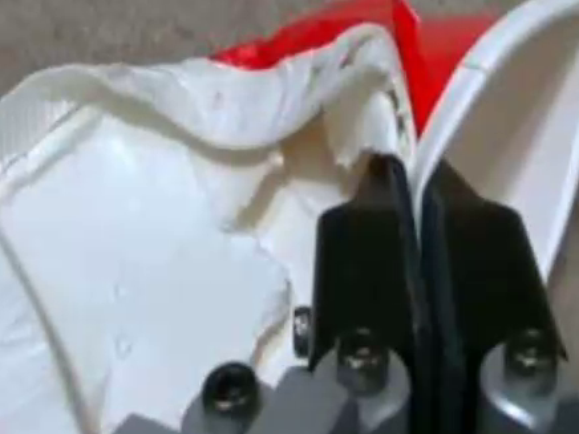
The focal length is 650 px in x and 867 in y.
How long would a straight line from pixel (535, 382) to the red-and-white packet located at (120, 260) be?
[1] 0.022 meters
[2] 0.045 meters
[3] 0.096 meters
3
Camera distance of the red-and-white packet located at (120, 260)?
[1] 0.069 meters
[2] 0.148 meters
2
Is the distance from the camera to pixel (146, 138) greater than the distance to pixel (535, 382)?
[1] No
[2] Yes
2
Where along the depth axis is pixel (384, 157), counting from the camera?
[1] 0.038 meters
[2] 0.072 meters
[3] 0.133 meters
3
